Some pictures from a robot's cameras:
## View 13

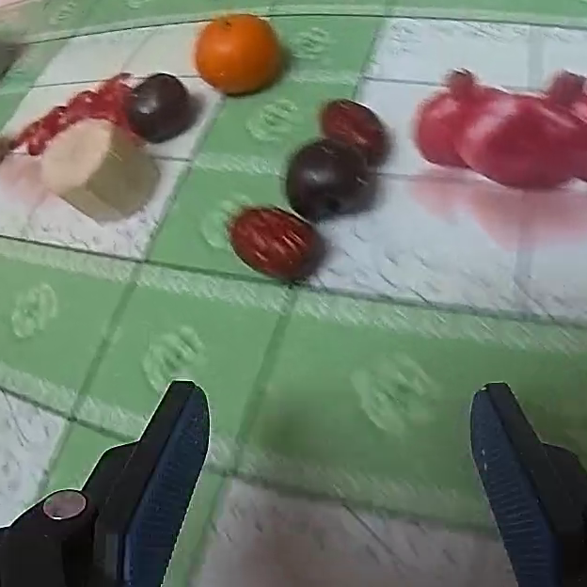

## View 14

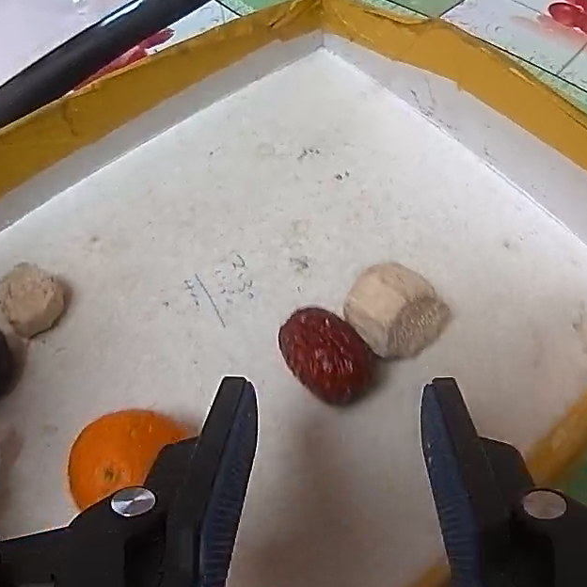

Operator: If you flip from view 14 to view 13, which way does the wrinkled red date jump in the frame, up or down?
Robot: up
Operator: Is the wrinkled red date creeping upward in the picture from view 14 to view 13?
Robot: yes
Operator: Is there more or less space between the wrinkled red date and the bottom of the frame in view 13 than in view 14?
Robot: more
